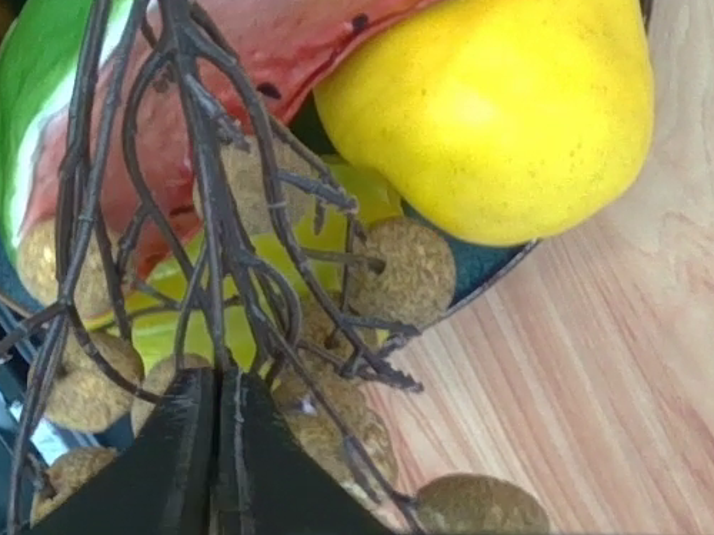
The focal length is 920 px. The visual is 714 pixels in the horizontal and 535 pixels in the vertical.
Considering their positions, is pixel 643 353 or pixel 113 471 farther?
pixel 643 353

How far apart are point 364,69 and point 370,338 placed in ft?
0.195

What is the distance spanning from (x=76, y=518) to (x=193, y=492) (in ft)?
0.044

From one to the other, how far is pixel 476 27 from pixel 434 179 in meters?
0.032

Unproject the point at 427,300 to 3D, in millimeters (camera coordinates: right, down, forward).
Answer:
(15, 7, 212)

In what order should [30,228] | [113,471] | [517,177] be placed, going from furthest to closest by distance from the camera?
[517,177]
[30,228]
[113,471]

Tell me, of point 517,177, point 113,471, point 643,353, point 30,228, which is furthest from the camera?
point 643,353

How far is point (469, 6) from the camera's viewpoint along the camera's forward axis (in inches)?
7.47

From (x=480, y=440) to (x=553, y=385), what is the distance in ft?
0.103

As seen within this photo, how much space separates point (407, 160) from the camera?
7.95 inches

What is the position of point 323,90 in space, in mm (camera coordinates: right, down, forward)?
(-8, -40, 208)

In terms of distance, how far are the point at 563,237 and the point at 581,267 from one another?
0.012 meters

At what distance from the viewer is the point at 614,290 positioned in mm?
302

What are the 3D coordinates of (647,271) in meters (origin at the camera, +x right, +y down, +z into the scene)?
(0.088, 0.002, 0.300)

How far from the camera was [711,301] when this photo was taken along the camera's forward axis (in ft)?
1.001

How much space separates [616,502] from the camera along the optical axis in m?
0.340

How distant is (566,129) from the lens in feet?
0.634

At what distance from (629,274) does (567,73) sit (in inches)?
4.88

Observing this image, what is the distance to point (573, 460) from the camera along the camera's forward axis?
331 millimetres

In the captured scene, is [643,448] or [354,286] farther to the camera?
[643,448]

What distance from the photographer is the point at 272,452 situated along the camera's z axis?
0.343 ft

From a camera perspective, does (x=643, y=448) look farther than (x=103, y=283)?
Yes

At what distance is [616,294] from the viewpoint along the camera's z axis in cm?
30.3
